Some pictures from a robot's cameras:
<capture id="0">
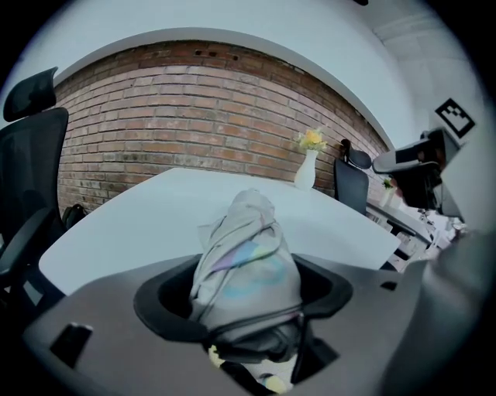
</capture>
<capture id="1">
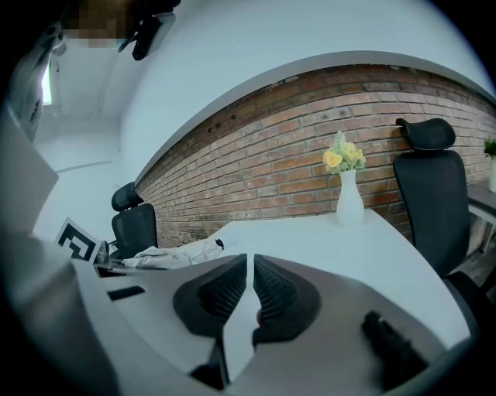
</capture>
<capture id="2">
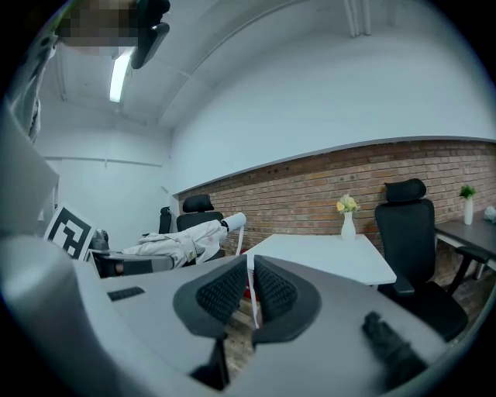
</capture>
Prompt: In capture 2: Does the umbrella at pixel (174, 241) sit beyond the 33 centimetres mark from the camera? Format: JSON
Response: {"result": false}

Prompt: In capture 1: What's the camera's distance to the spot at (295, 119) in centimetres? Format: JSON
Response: {"result_cm": 47.7}

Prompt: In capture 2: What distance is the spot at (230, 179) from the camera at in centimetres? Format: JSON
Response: {"result_cm": 151.1}

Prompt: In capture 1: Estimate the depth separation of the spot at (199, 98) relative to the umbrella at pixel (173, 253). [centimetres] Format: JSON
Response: {"result_cm": 32.9}

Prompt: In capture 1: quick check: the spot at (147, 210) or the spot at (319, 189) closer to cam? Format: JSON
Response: {"result": "spot at (319, 189)"}

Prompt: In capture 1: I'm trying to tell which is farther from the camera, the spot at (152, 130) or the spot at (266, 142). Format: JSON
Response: {"result": "spot at (152, 130)"}

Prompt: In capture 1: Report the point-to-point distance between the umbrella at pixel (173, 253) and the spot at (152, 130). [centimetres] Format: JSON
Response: {"result_cm": 121.3}

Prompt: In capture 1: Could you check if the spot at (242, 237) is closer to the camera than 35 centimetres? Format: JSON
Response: {"result": false}

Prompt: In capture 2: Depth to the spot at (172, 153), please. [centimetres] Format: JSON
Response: {"result_cm": 251.4}

